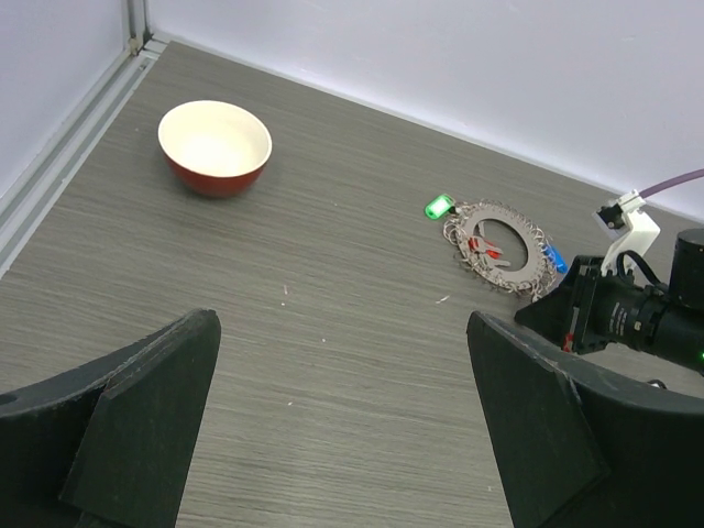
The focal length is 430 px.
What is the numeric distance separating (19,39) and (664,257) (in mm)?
909

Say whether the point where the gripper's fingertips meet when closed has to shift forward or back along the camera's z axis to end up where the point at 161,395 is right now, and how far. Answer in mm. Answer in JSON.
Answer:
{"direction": "back", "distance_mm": 46}

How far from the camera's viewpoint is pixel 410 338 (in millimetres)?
465

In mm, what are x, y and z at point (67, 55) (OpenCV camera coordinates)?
(-336, -248, 502)

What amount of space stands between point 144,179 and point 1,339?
0.207m

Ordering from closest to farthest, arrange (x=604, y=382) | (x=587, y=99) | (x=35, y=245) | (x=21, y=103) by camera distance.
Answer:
(x=604, y=382), (x=35, y=245), (x=21, y=103), (x=587, y=99)

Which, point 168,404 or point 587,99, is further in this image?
point 587,99

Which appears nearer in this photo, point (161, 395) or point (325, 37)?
point (161, 395)

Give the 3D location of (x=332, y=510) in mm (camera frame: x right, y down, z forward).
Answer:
(-16, 199, 348)

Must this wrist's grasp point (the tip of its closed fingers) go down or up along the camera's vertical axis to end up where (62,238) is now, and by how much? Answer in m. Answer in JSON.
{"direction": "up", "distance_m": 0.045}

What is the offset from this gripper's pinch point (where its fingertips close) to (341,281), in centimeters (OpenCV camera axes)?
(-0.9, -0.2, 32.9)

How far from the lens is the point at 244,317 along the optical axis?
0.418 m

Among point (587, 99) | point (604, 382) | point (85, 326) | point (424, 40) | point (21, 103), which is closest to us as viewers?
point (604, 382)

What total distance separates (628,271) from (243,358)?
0.386m

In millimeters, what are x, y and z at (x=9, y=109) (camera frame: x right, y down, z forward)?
(-342, -156, 426)

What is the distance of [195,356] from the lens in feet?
0.414

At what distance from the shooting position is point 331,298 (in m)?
0.461

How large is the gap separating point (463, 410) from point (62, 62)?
0.592 meters

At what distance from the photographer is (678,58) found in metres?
0.613

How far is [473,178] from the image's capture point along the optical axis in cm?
65.9

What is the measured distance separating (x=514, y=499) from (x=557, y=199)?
2.226 ft

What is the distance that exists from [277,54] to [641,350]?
2.023ft

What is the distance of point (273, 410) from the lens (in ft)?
1.240

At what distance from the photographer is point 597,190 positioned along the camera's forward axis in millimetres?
755

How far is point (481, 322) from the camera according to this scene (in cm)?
13.6

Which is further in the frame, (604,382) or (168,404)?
(168,404)

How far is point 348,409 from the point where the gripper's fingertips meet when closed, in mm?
276
